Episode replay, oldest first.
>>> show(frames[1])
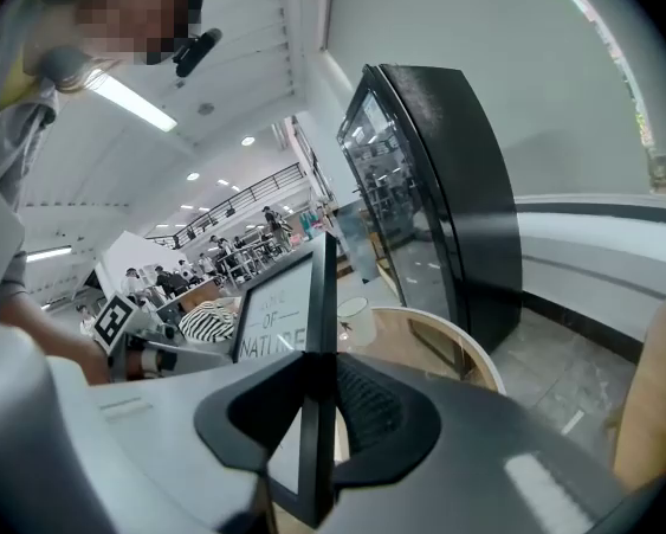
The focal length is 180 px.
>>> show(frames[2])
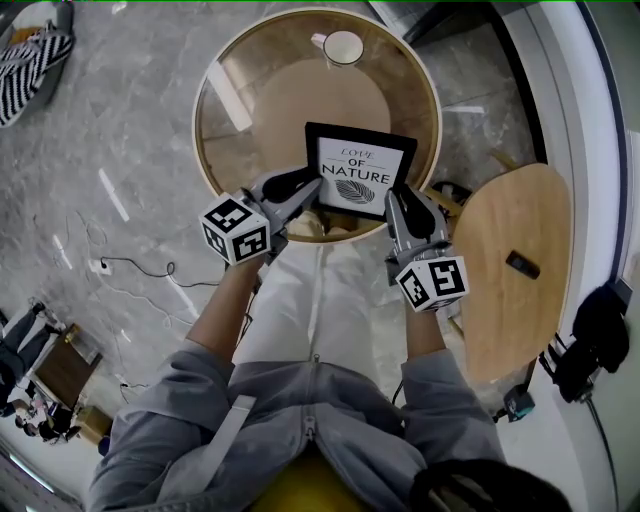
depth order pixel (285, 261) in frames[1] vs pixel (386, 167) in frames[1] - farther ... pixel (386, 167) in frames[1]
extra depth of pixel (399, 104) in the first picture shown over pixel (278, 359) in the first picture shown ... 23.5 cm
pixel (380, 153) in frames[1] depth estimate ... 46.8 cm
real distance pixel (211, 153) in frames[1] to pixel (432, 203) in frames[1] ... 336.8 cm
